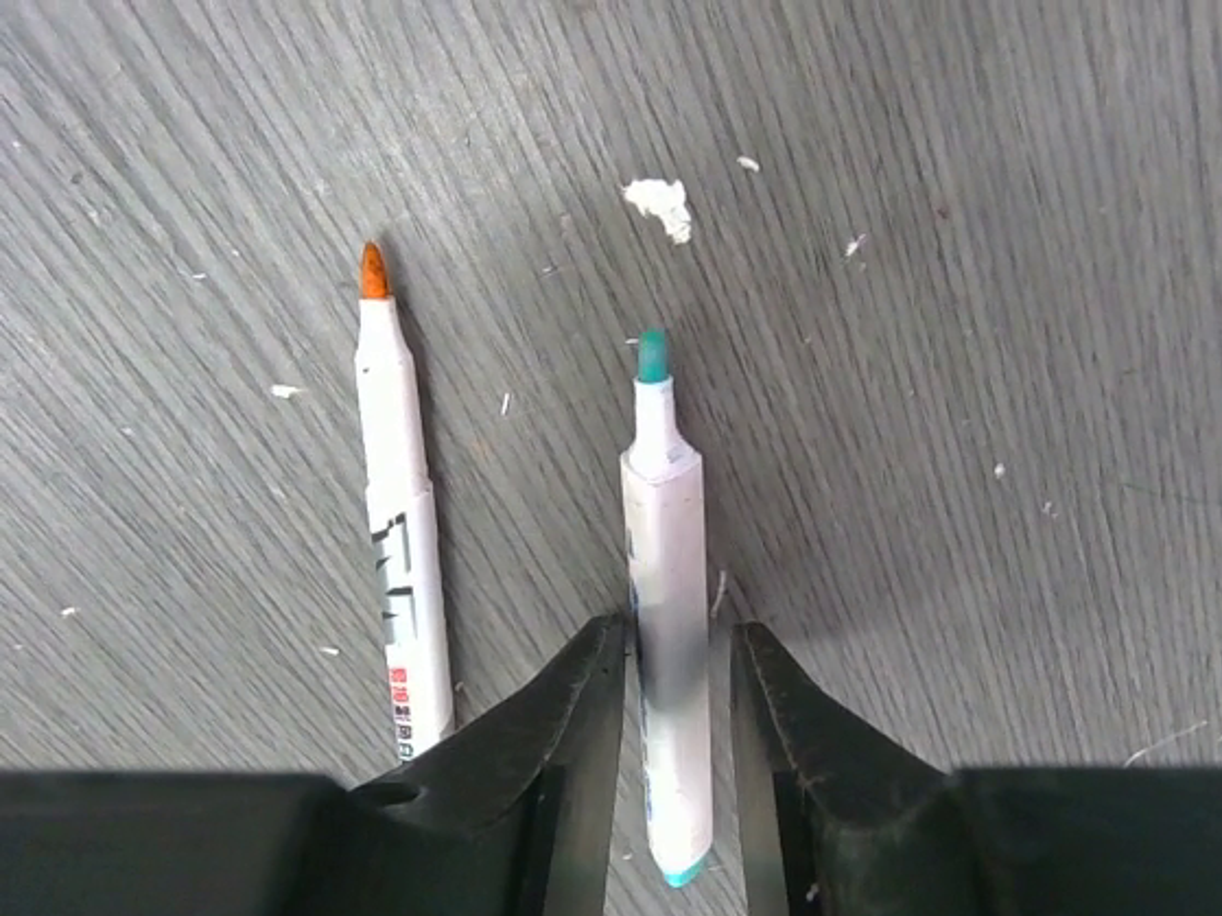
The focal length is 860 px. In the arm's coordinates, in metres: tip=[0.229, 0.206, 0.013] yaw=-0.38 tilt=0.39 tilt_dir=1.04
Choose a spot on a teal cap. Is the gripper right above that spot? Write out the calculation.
Teal cap: at (652, 370)
Spot straight below the gripper: (675, 637)
Gap right in the picture ≈ -0.002 m
Gap up in the picture ≈ 0.049 m
Picture right, in the arm's axes = (cos(yaw), sin(yaw)) = (cos(-0.38), sin(-0.38)) = (0.929, -0.371)
Picture up, in the arm's axes = (-sin(yaw), cos(yaw)) = (0.371, 0.929)
Move = gap right × picture right + gap up × picture up = -0.002 × (0.929, -0.371) + 0.049 × (0.371, 0.929) = (0.016, 0.046) m
New position = tip + move = (0.229, 0.206) + (0.016, 0.046) = (0.245, 0.252) m
Distance to move = √(0.016² + 0.046²) = 0.049 m
Lined up (within 0.02 m)? 0.049 ≥ 0.02, so no
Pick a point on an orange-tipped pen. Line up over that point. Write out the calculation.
Orange-tipped pen: at (372, 267)
Spot straight below the gripper: (675, 637)
Gap right in the picture ≈ -0.040 m
Gap up in the picture ≈ 0.064 m
Picture right, in the arm's axes = (cos(yaw), sin(yaw)) = (cos(-0.38), sin(-0.38)) = (0.929, -0.371)
Picture up, in the arm's axes = (-sin(yaw), cos(yaw)) = (0.371, 0.929)
Move = gap right × picture right + gap up × picture up = -0.040 × (0.929, -0.371) + 0.064 × (0.371, 0.929) = (-0.013, 0.074) m
New position = tip + move = (0.229, 0.206) + (-0.013, 0.074) = (0.216, 0.280) m
Distance to move = √((-0.013)² + 0.074²) = 0.075 m
Lined up to begin with (within 0.02 m)? 0.075 ≥ 0.02, so no
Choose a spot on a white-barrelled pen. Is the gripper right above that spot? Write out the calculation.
White-barrelled pen: at (401, 503)
Spot straight below the gripper: (675, 637)
Gap right in the picture ≈ -0.041 m
Gap up in the picture ≈ 0.030 m
Picture right, in the arm's axes = (cos(yaw), sin(yaw)) = (cos(-0.38), sin(-0.38)) = (0.929, -0.371)
Picture up, in the arm's axes = (-sin(yaw), cos(yaw)) = (0.371, 0.929)
Move = gap right × picture right + gap up × picture up = -0.041 × (0.929, -0.371) + 0.030 × (0.371, 0.929) = (-0.027, 0.043) m
New position = tip + move = (0.229, 0.206) + (-0.027, 0.043) = (0.202, 0.249) m
Distance to move = √((-0.027)² + 0.043²) = 0.051 m
Lined up (within 0.02 m)? 0.051 ≥ 0.02, so no
